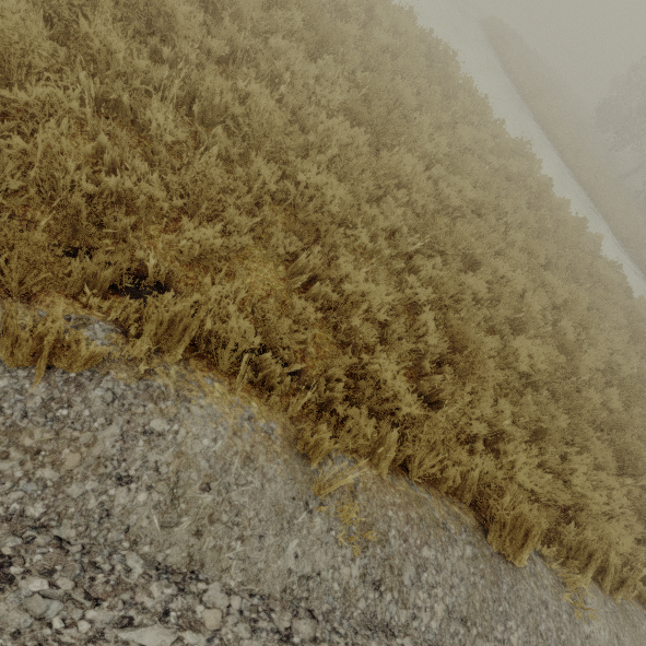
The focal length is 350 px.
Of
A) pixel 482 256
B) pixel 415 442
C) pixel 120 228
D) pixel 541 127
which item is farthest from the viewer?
pixel 541 127

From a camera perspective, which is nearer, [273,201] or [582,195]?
[273,201]

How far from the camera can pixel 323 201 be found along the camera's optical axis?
4744mm

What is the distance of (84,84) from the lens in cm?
327

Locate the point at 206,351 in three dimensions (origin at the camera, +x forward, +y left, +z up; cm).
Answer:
(314, 107, -26)

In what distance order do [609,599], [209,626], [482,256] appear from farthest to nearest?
[482,256] → [609,599] → [209,626]

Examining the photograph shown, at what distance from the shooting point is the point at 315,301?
4132 millimetres

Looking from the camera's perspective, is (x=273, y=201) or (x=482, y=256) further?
(x=482, y=256)

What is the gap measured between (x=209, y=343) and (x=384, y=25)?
1005 centimetres

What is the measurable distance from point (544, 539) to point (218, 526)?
4.61m

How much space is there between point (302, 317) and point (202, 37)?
419 cm

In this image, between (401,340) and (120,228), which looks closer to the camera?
(120,228)

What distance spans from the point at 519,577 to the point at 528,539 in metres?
0.45

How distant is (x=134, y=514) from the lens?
1953 mm

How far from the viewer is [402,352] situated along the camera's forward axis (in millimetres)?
4388

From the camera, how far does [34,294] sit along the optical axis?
2344 millimetres

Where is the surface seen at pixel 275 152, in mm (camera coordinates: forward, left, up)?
(4544, 615, 2186)

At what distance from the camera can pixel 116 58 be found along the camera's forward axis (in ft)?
11.2

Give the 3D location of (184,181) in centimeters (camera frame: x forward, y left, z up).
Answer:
(357, 143, 144)

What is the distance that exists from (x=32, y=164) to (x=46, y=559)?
112 inches

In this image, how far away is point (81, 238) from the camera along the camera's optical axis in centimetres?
298

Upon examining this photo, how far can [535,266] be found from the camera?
904 cm
